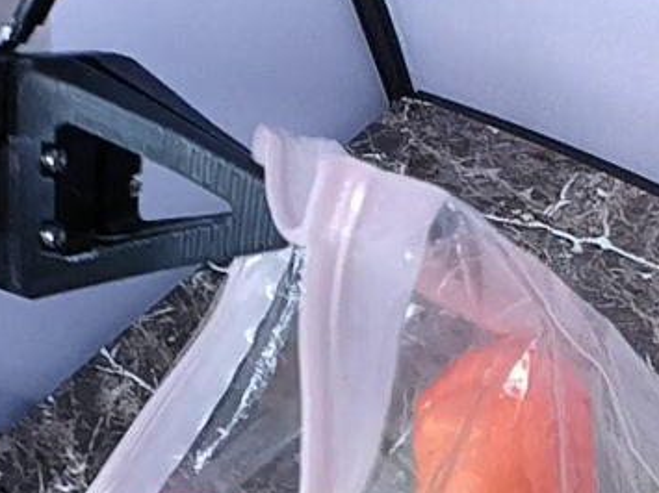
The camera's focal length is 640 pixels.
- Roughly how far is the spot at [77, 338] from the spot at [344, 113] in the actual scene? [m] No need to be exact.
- 0.46 m.
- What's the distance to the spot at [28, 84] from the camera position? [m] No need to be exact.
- 0.14 m.
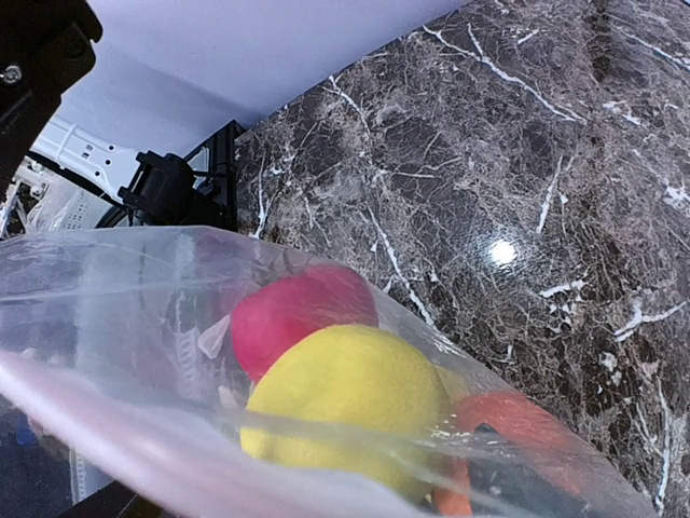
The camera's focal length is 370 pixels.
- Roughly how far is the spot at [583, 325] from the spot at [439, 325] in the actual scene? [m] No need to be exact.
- 0.12 m.
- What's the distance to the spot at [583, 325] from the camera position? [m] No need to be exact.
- 0.24 m.
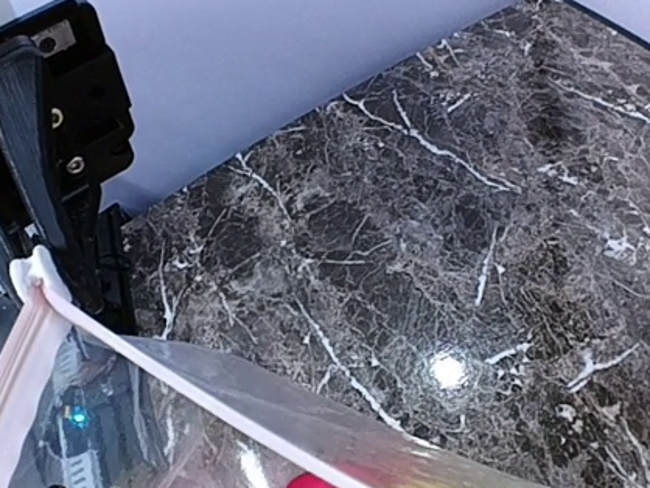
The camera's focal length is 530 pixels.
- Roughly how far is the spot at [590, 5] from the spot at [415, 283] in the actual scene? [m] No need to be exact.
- 0.51 m.
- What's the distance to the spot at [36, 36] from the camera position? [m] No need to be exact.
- 0.15 m.
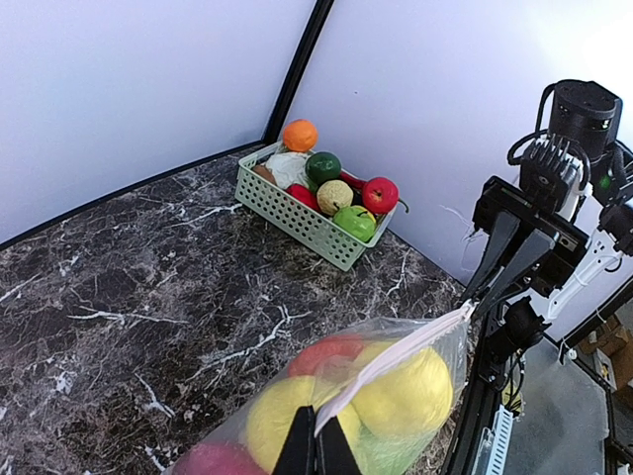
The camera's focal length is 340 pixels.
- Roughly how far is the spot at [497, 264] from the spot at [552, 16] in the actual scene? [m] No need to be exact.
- 0.64 m.
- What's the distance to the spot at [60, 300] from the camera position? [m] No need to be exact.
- 0.37 m.
